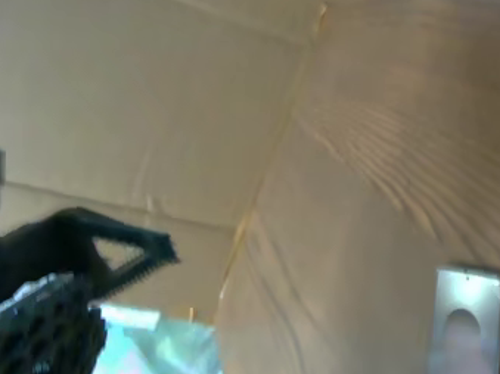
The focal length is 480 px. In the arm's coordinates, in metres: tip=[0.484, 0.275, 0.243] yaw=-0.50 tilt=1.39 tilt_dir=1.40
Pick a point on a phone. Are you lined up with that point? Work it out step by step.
Phone: pixel (475, 301)
Going straight down, the gripper lands: right of the picture
Error right in the picture ~ -0.163 m
Error up in the picture ~ 0.113 m
Picture right, in the arm's axes = (cos(yaw), sin(yaw)) = (cos(-0.50), sin(-0.50)) = (0.878, -0.479)
Picture up, in the arm's axes = (-sin(yaw), cos(yaw)) = (0.479, 0.878)
Move = error right * picture right + error up * picture up = -0.163 * (0.878, -0.479) + 0.113 * (0.479, 0.878) = (-0.089, 0.177) m
Goal = tip + move = (0.484, 0.275) + (-0.089, 0.177) = (0.395, 0.452) m
Length of the move = sqrt((-0.089)**2 + 0.177**2) = 0.198 m
Lined up (within 0.02 m)? 0.198 >= 0.02, so no
